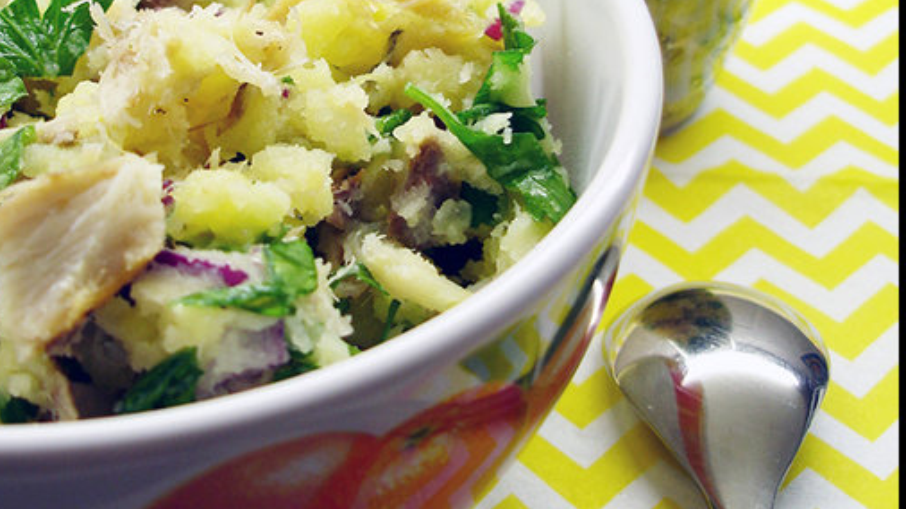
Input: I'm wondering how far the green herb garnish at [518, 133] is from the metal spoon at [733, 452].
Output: 6.1 cm
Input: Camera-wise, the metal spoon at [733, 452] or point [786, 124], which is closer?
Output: the metal spoon at [733, 452]
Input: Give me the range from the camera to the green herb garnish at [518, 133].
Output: 28.3 cm
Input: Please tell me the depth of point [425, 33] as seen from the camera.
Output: 29.5 cm
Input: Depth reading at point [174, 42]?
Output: 27.2 cm
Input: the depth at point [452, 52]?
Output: 29.6 cm
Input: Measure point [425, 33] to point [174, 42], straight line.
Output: 4.2 cm
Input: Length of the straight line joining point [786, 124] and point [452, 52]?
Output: 11.1 cm
